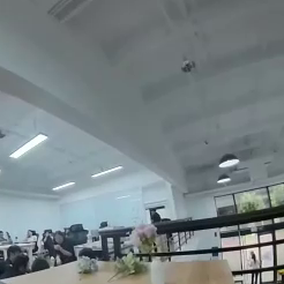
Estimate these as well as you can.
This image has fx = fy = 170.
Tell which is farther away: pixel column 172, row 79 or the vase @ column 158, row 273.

Pixel column 172, row 79.

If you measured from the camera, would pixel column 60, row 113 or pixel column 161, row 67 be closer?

Pixel column 60, row 113.

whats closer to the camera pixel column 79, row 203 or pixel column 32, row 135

Pixel column 32, row 135.

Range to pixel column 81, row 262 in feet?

2.9 feet.

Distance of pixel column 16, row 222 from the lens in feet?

15.3 feet.

